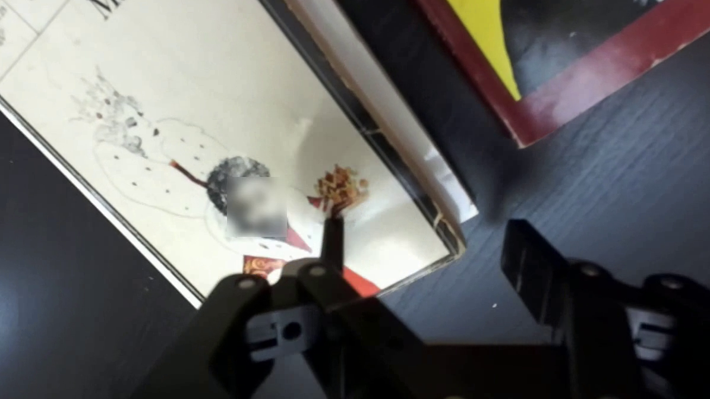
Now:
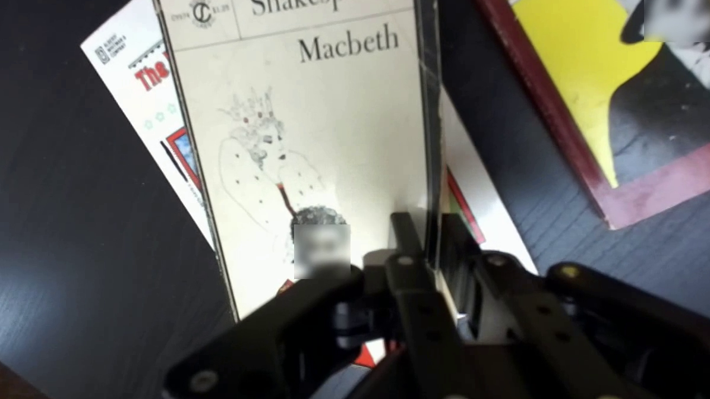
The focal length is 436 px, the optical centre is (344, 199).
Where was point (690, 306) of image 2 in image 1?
[614, 221]
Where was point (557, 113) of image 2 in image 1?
[445, 22]
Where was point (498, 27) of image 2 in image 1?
out of view
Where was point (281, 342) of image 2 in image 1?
on the gripper
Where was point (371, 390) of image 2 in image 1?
on the gripper
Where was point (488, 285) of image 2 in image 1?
on the gripper
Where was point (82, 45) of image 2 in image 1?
out of view
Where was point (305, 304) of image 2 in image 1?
on the gripper
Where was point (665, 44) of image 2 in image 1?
out of view
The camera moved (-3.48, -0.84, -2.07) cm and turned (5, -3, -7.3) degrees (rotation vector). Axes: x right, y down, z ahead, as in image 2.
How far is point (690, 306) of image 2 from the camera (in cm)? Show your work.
Same point in image 1: (614, 221)
Lens distortion: small
Without the rotation = (614, 221) rotated by (-5, 3, 7.3) degrees = (642, 298)
Parallax in x = 642 - 690 = -48 px
Pixels from centre = 642 - 344 = 298 px
Depth = (focal length × move right - pixels from centre × move ahead) / parallax = (436 × (-3.48) - 298 × (-2.07)) / (-48) = (-1517.28 - (-616.86)) / (-48) = -900.42 / (-48) = 18.8 cm
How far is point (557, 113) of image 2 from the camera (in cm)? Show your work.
Same point in image 1: (445, 22)
Lens distortion: small
Without the rotation = (445, 22) rotated by (-5, 3, 7.3) degrees = (485, 78)
Parallax in x = 485 - 557 = -72 px
Pixels from centre = 485 - 344 = 141 px
Depth = (focal length × move right - pixels from centre × move ahead) / parallax = (436 × (-3.48) - 141 × (-2.07)) / (-72) = (-1517.28 - (-291.87)) / (-72) = -1225.41 / (-72) = 17.0 cm
